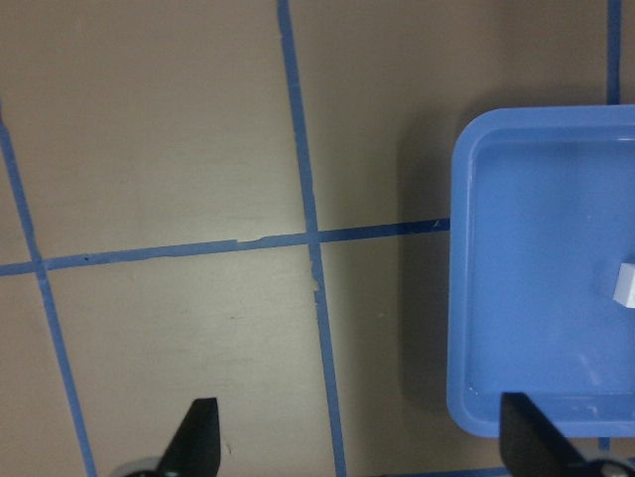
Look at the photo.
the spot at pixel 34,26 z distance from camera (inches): 13.9
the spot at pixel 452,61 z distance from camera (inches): 13.7
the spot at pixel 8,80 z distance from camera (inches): 14.3
